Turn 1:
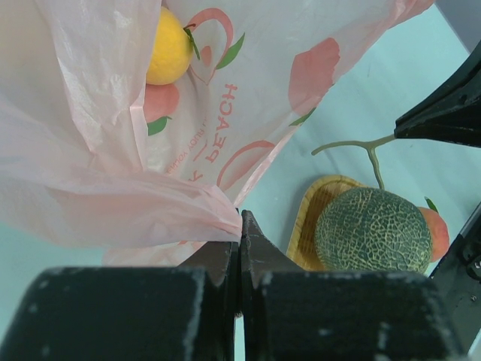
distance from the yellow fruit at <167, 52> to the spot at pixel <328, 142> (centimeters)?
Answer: 24.4
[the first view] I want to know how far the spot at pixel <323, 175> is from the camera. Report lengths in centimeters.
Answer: 40.6
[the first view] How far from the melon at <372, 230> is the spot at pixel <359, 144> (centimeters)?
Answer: 14.5
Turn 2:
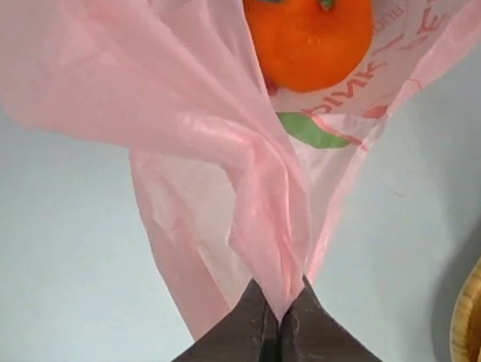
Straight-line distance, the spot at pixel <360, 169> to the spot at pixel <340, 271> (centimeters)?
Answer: 6.4
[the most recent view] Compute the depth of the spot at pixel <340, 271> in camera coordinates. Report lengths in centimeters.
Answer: 32.6
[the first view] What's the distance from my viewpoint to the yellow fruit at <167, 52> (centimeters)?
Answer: 29.8
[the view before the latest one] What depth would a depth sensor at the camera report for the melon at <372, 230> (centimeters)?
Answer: 27.3
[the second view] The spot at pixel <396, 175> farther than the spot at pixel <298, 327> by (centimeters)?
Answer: 24.0
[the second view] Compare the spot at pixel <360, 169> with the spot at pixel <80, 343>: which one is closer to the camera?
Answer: spot at pixel <80, 343>
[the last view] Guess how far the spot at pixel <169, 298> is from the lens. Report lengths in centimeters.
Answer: 29.8
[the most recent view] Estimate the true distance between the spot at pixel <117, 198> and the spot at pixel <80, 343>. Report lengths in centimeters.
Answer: 7.9
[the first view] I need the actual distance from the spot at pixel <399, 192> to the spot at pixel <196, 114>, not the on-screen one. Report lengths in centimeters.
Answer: 32.5
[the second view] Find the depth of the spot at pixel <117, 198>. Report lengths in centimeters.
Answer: 29.1
